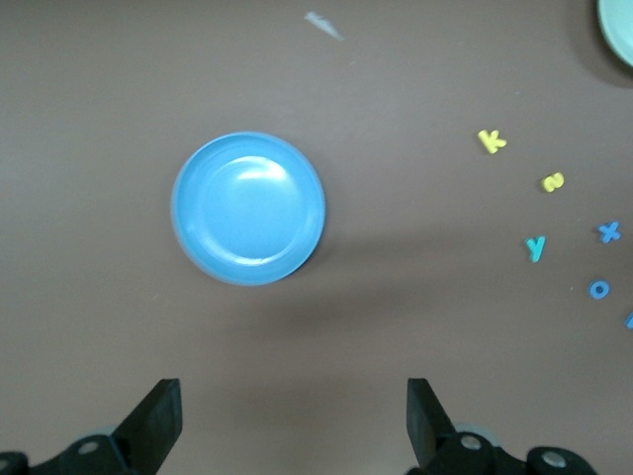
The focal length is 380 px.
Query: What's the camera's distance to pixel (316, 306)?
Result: 54.2 cm
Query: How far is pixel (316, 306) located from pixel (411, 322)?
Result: 13.8 cm
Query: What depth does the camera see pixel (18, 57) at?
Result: 49.7 cm
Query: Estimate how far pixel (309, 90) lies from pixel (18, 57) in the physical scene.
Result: 38.1 cm
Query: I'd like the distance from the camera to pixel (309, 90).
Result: 49.6 cm
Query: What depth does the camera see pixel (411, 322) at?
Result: 54.3 cm
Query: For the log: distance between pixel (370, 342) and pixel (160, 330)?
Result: 30.4 cm
